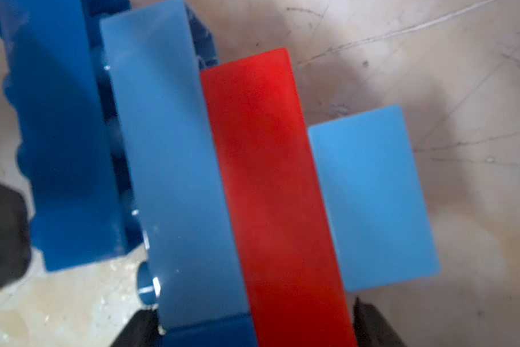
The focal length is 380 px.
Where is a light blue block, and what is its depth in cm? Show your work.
Position in the image: (378, 217)
Edge pixels: (326, 210), (420, 188)
Apparent span = sqrt((420 - 326)^2 + (210 - 188)^2) = 97 px
Real span ≈ 1.9 cm
Distance from the camera = focal length * real span / apparent span = 380 * 1.9 / 97 = 7.4 cm
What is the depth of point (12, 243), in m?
0.067
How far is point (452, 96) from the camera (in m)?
0.105
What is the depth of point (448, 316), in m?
0.103
